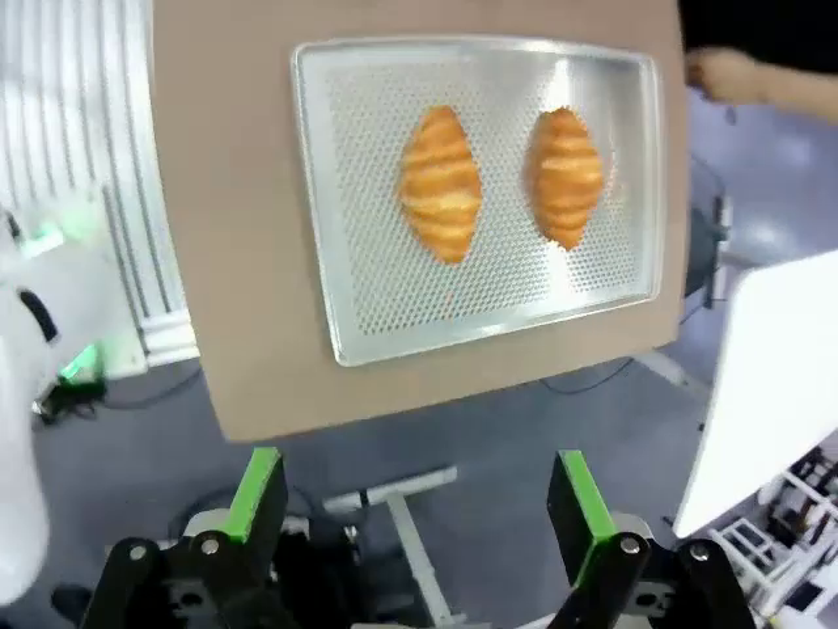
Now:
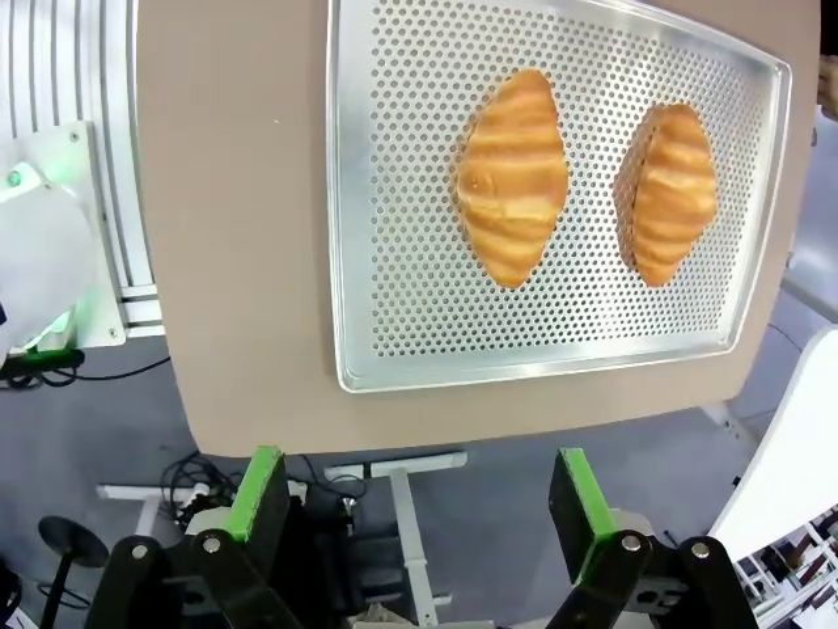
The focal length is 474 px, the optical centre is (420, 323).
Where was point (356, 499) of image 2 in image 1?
[357, 527]
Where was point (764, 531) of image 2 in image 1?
[743, 473]
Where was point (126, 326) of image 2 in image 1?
[146, 354]
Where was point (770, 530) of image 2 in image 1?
[749, 471]
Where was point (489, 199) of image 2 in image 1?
[425, 200]
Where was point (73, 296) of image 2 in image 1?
[98, 330]
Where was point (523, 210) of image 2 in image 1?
[450, 203]
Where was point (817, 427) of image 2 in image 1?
[765, 363]
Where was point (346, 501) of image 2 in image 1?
[347, 529]
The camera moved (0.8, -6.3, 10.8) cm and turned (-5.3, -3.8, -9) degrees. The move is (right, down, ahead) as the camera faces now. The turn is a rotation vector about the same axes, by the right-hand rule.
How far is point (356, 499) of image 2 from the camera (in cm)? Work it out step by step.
Match in image 1: (357, 527)
Lens distortion: too large to triangulate
Depth ≈ 167.6 cm
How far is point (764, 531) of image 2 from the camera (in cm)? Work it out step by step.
Match in image 1: (743, 473)
Lens distortion: too large to triangulate
Depth ≈ 75.2 cm
